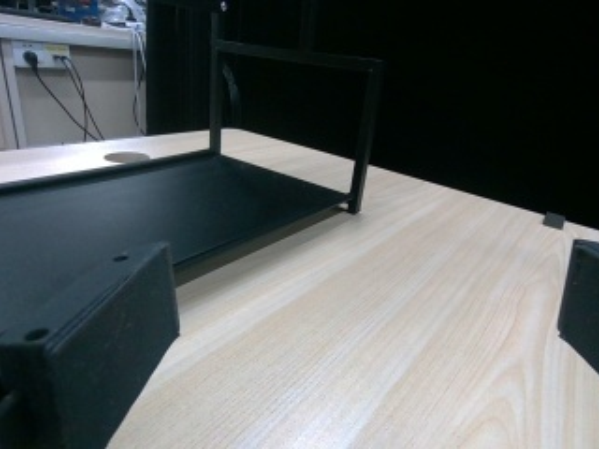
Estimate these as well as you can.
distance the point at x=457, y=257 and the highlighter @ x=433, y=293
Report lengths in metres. Not in view.
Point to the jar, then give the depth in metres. Not in view.
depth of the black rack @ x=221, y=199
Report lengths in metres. 0.363 m.
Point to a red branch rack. Red branch rack not visible.
